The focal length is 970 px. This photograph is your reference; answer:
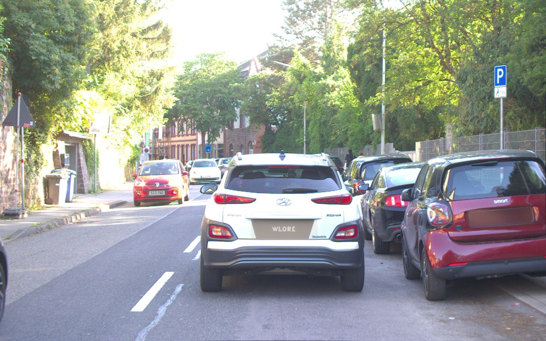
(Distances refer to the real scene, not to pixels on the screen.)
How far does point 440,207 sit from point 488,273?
0.85m

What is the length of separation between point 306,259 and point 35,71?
18.0 m

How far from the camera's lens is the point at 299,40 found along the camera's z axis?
79663 millimetres

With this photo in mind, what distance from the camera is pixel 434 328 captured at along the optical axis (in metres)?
8.68

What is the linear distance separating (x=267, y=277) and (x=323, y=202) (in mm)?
1291

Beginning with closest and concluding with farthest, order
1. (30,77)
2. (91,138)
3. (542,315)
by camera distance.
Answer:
(542,315)
(30,77)
(91,138)

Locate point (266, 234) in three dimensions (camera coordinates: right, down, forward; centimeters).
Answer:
(-4, 69, 997)

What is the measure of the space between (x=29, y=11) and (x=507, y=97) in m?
12.1

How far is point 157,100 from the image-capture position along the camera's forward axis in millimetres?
50686

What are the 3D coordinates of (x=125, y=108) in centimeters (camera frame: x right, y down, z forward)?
(-733, -290, 4908)

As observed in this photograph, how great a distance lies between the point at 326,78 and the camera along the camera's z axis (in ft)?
219

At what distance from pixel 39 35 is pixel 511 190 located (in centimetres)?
1720

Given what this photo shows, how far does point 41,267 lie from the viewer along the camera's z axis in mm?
13647

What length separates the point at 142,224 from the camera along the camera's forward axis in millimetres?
22246

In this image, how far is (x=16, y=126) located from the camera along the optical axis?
78.4ft

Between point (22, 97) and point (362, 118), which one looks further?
point (362, 118)

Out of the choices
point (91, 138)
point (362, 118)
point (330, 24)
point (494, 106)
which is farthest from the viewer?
point (330, 24)

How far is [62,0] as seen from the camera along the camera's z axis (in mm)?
25335

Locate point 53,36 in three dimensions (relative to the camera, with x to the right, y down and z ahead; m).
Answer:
(-5.74, -3.44, 25.77)

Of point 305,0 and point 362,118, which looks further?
point 305,0

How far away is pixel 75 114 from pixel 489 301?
1922cm

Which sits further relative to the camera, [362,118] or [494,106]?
[362,118]

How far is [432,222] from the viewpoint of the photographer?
33.4ft
